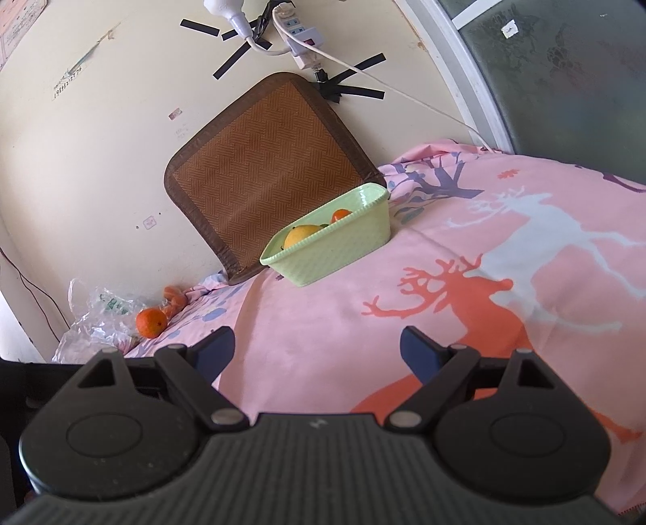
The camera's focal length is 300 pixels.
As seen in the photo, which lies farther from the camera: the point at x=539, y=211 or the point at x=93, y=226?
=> point at x=93, y=226
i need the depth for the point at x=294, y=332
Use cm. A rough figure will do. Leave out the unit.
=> 28
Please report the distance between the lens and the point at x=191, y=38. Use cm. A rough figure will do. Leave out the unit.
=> 50
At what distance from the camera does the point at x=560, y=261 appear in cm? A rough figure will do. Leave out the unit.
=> 16
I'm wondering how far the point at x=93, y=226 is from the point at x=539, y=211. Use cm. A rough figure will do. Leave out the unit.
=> 91
